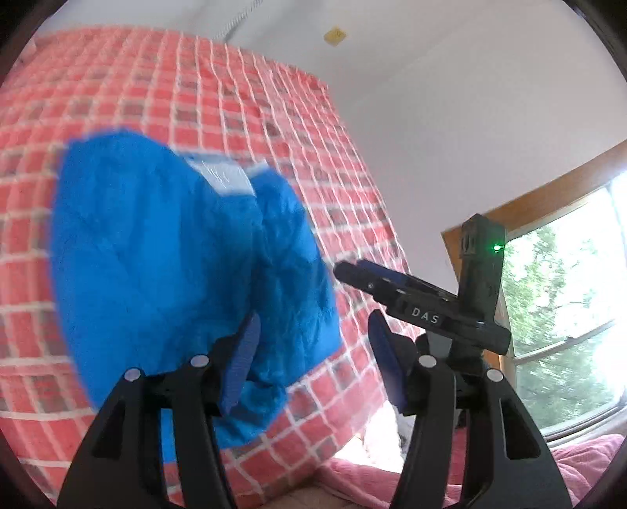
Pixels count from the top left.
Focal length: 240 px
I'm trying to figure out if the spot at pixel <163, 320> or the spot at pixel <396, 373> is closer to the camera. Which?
The spot at pixel <396, 373>
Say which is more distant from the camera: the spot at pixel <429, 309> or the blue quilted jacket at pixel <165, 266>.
The blue quilted jacket at pixel <165, 266>
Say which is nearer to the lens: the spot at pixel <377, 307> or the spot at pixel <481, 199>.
The spot at pixel <377, 307>
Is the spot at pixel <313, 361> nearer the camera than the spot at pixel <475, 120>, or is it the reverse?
The spot at pixel <313, 361>
